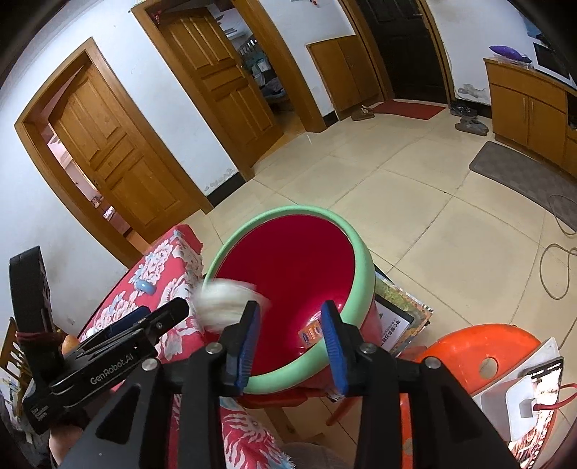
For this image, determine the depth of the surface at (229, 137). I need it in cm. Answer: ~160.1 cm
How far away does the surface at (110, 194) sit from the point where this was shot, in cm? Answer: ~159.2 cm
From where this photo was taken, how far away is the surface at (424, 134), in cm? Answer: ~122.4 cm
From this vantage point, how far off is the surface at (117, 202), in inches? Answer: ~65.7 in
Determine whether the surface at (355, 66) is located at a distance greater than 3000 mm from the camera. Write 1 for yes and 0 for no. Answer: 0
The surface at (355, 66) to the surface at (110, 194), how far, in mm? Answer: ~2814 mm
